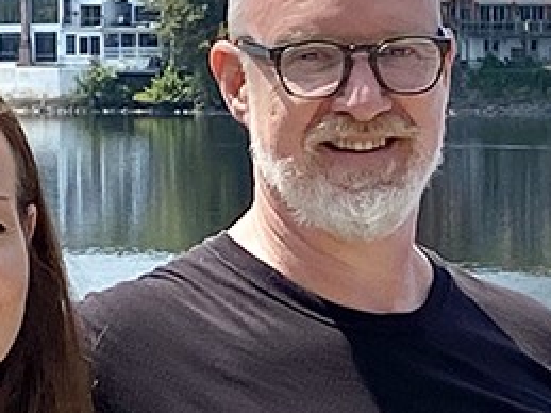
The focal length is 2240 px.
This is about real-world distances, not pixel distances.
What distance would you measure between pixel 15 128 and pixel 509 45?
75675 millimetres

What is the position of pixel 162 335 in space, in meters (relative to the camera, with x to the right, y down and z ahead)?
(-0.15, 0.17, 2.94)

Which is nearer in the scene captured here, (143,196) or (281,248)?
(281,248)

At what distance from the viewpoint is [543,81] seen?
73.6 meters

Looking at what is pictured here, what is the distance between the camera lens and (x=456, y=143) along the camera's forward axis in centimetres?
5943

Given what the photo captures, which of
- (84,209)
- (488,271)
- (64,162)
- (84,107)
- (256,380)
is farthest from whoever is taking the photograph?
(84,107)

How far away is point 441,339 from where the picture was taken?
299cm

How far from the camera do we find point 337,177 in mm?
2950

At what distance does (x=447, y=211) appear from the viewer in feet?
131

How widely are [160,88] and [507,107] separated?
38.0ft

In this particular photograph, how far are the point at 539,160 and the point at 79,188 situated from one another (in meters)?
12.2

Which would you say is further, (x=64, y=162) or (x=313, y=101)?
(x=64, y=162)

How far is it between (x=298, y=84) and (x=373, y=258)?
0.25 metres

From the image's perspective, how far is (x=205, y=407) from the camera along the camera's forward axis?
2.89m

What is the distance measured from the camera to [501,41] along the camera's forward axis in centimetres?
7782

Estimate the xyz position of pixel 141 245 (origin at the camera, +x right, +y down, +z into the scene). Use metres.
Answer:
(-2.06, 0.61, 34.72)

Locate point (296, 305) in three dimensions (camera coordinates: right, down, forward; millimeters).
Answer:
(28, 130, 2955)

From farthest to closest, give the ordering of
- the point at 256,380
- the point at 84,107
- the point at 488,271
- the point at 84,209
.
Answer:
1. the point at 84,107
2. the point at 84,209
3. the point at 488,271
4. the point at 256,380

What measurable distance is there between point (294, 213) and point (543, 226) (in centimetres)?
3414

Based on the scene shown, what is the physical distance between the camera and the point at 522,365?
3.03 metres

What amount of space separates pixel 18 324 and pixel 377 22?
2.06 feet

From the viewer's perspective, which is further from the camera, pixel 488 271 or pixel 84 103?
pixel 84 103

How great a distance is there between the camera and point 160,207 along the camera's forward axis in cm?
4150
